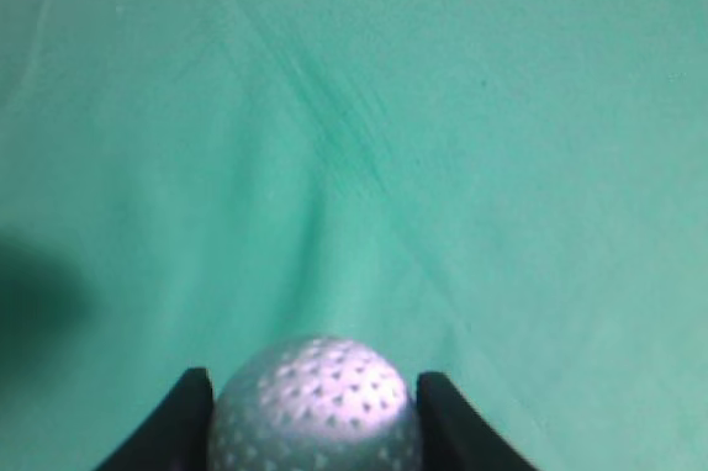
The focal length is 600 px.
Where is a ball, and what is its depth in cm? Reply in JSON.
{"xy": [315, 458], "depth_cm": 9.2}
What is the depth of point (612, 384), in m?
0.251
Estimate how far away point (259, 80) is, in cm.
27.6
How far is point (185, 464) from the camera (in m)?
0.086
